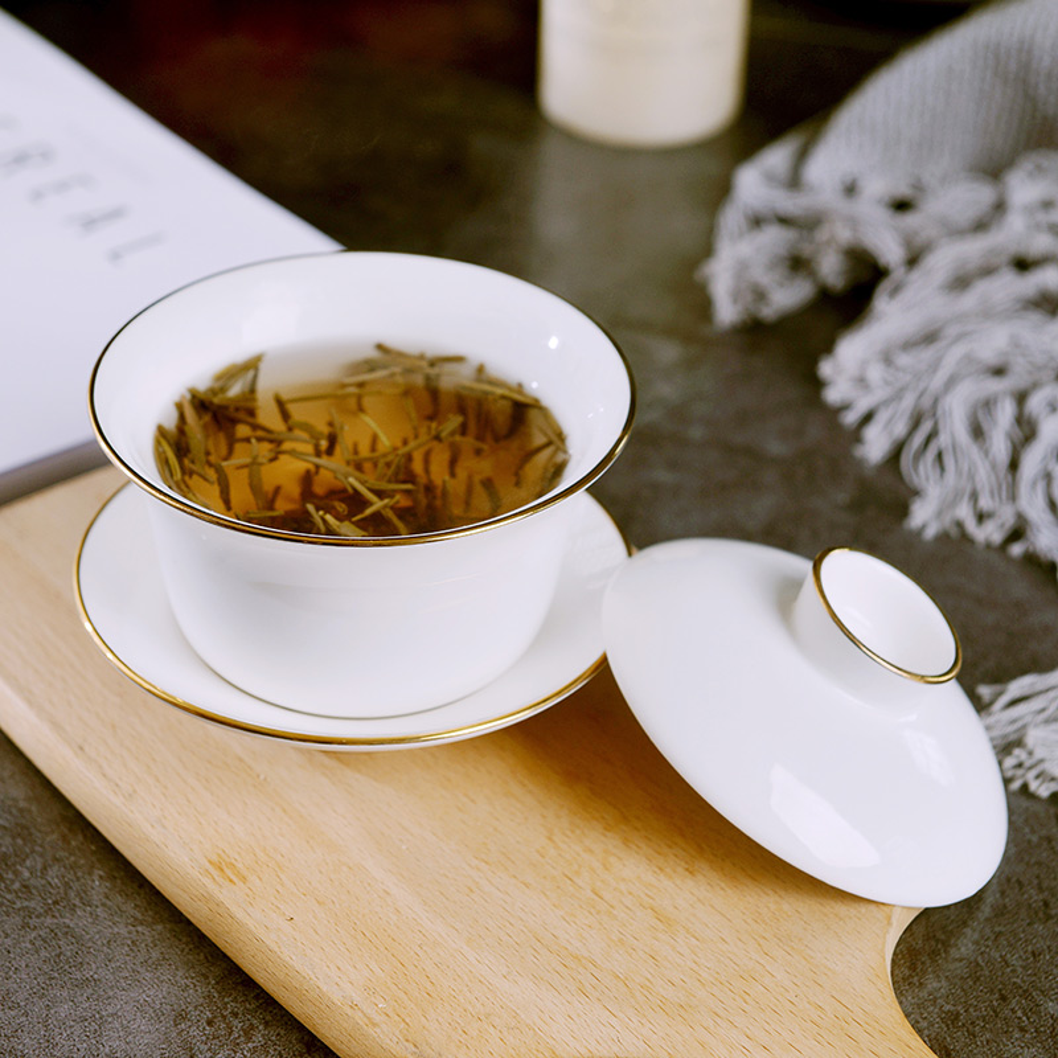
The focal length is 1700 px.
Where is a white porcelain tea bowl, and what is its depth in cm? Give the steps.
Position in the image: (360, 585)
Edge pixels: (324, 712), (396, 255)
Apparent span = √((396 − 324)² + (712 − 255)²) = 463 px
True span ≈ 8.6 cm
Depth = focal length × true span ÷ apparent span = 1700 × 8.6 ÷ 463 = 31.6 cm
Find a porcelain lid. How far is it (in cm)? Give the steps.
Position in the image: (802, 726)
Edge pixels: (619, 571), (988, 877)
Apparent span = √((988 − 619)² + (877 − 571)²) = 479 px
True span ≈ 8.6 cm
Depth = focal length × true span ÷ apparent span = 1700 × 8.6 ÷ 479 = 30.5 cm
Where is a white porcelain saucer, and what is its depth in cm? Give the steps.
Position in the image: (214, 700)
Edge pixels: (87, 628), (603, 656)
Apparent span = √((603 − 87)² + (656 − 628)²) = 517 px
True span ≈ 10.1 cm
Depth = focal length × true span ÷ apparent span = 1700 × 10.1 ÷ 517 = 33.2 cm
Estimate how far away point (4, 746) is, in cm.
34.3
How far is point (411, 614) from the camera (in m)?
0.30
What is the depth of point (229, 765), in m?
0.33
